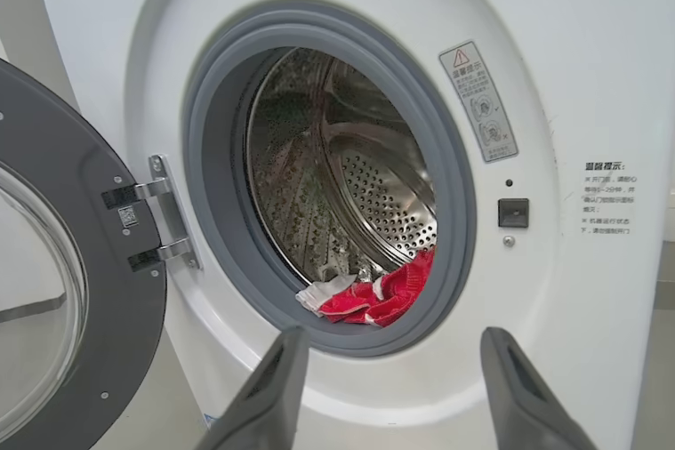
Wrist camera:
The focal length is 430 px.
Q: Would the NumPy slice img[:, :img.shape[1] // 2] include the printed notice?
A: no
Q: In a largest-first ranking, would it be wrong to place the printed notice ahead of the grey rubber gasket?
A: yes
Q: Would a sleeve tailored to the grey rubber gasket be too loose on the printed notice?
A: yes
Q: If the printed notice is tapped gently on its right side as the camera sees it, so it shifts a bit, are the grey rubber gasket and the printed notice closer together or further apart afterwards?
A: closer together
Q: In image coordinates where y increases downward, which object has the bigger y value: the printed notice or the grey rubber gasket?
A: the printed notice
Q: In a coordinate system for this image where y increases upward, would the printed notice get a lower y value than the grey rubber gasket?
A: yes
